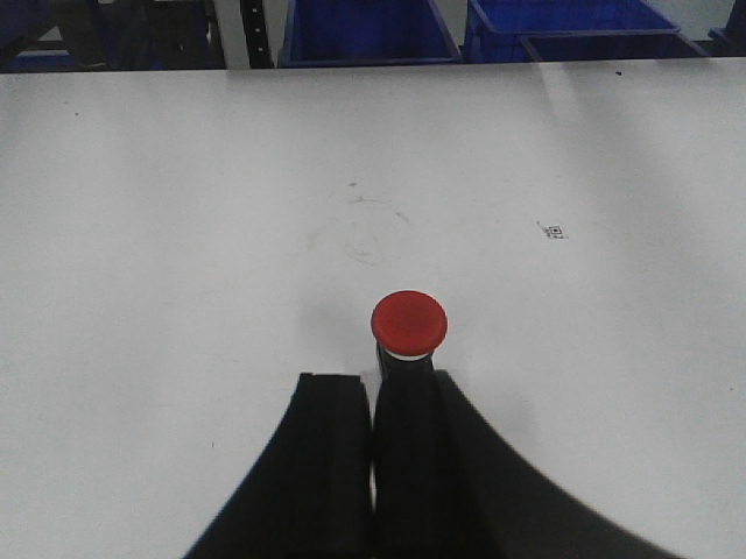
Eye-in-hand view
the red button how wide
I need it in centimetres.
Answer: Roughly 3.7 cm
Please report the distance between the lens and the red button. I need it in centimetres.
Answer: Roughly 28.7 cm
